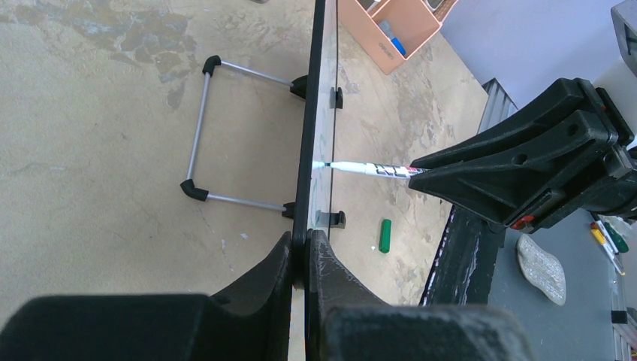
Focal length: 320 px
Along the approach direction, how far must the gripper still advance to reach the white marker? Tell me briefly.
Looking down the gripper's axis, the fingertips are behind the white marker by 0.104 m.
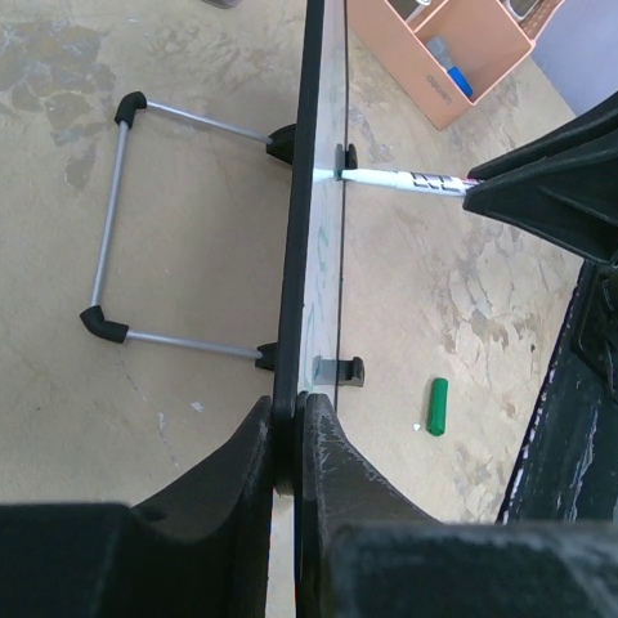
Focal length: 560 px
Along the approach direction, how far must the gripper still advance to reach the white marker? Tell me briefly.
Looking down the gripper's axis, the fingertips are behind the white marker by 0.165 m.
